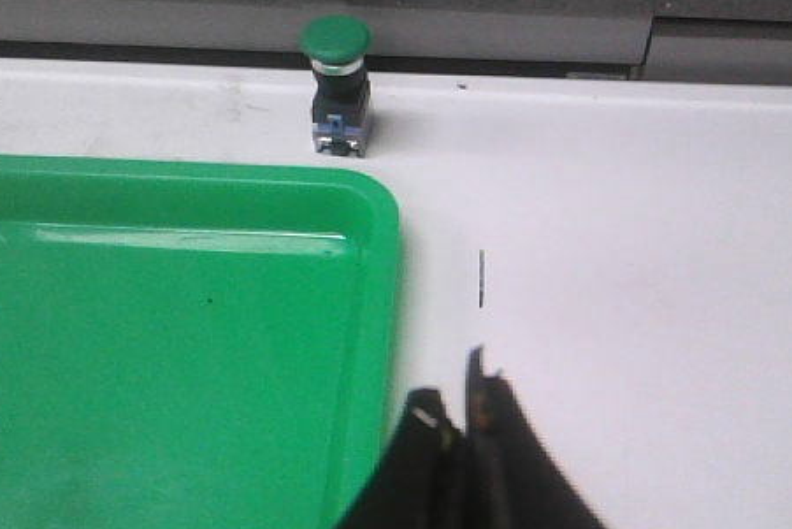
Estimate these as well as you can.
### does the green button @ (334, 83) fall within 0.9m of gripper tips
Yes.

